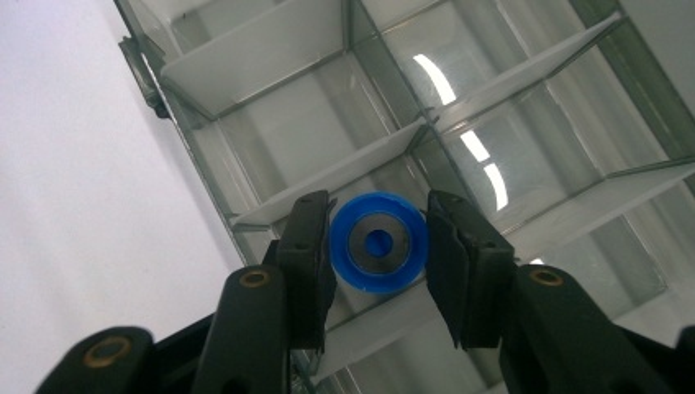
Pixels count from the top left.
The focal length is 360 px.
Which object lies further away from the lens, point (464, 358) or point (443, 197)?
Point (464, 358)

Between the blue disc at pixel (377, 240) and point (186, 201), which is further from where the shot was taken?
Point (186, 201)

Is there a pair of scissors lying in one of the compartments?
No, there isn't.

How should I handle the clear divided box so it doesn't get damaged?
Lift it with support from underneath and avoid pressing on its thin dividers.

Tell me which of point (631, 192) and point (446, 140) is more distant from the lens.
Point (446, 140)

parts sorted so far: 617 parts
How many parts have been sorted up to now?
So far, 617 parts have been sorted.

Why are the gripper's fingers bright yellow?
They're actually black.

